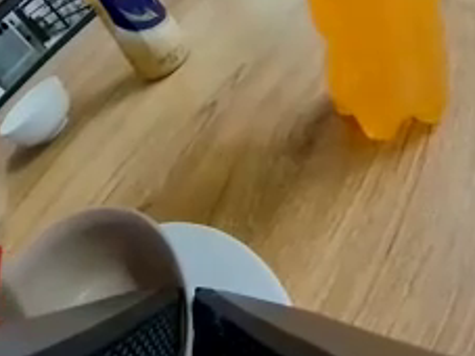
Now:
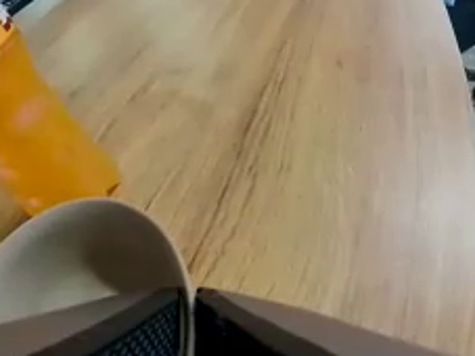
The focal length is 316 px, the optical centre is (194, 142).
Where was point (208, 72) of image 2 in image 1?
out of view
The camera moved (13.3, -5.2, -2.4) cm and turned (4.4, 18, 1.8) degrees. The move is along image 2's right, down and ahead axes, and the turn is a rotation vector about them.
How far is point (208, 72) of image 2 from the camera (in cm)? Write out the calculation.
Same point in image 1: out of view, so can't triangulate
Depth ≈ 28.1 cm
